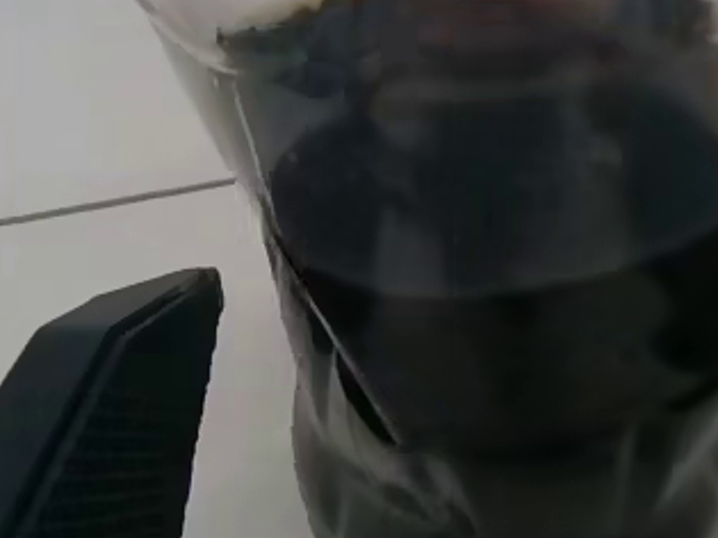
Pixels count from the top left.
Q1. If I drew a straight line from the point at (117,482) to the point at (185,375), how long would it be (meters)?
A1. 0.018 m

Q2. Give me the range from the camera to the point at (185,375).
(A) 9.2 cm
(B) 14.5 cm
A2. A

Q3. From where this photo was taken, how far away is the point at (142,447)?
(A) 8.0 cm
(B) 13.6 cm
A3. A

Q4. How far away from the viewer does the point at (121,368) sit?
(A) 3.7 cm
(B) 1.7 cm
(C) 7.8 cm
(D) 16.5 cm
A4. C

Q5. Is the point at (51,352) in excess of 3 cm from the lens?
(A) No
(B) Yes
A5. B

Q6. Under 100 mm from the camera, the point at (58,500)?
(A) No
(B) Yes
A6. B

